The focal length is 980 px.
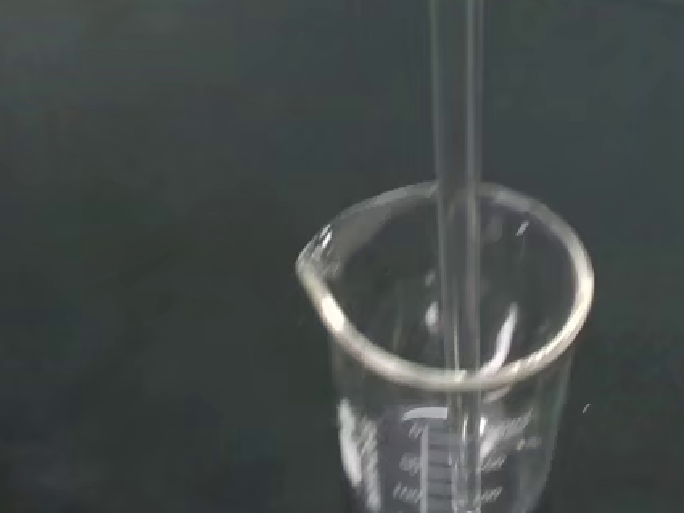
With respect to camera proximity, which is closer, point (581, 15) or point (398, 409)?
point (398, 409)

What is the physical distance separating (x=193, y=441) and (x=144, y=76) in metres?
0.212

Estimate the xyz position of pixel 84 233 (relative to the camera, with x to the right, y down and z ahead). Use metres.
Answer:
(-0.106, -0.009, 0.401)

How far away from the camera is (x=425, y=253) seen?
0.912 feet

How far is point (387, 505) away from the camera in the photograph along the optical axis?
28.1cm

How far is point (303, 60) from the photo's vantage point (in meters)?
0.474

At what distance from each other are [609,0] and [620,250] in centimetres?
16.6

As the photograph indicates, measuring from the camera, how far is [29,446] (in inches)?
13.00

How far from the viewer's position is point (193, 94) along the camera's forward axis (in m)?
0.460

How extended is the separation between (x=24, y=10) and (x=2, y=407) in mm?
257

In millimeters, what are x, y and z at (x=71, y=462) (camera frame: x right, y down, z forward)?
(-91, 69, 325)

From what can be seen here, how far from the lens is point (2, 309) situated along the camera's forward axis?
1.226 feet

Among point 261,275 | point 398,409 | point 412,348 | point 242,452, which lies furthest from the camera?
point 261,275

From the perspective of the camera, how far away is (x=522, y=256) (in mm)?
265

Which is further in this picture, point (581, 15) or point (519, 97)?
point (581, 15)

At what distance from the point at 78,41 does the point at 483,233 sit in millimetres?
302

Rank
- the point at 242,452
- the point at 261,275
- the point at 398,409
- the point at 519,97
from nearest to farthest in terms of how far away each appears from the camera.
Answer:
the point at 398,409, the point at 242,452, the point at 261,275, the point at 519,97

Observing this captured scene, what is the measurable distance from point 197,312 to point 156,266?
3.1cm

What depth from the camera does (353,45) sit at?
1.569 feet

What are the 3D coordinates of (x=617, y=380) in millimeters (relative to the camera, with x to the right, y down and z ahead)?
(93, 42, 337)

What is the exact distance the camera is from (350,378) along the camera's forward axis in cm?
25.0

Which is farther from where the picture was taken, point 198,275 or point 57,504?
point 198,275

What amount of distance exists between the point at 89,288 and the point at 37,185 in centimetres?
7.0
